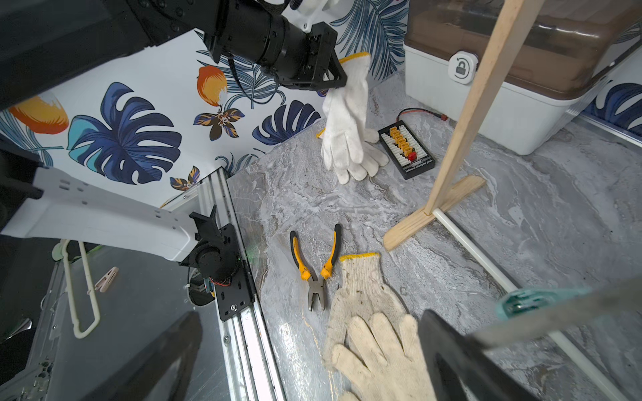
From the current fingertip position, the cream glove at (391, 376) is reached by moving 11.5 centimetres right, 27.7 centimetres down and 12.1 centimetres forward.
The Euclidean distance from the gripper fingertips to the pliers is 34.1 centimetres.
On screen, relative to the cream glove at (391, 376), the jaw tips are higher.
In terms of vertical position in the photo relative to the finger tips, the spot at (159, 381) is further down.
